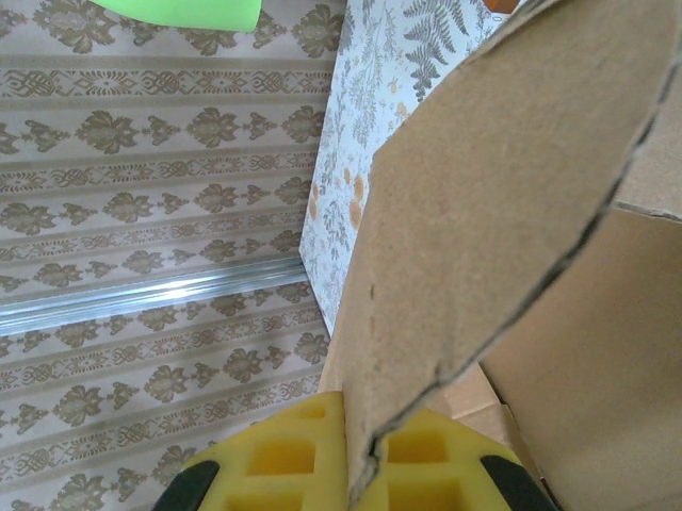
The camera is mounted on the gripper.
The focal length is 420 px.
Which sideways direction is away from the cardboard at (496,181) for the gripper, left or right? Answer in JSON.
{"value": "left"}

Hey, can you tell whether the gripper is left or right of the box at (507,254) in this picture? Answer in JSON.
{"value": "left"}

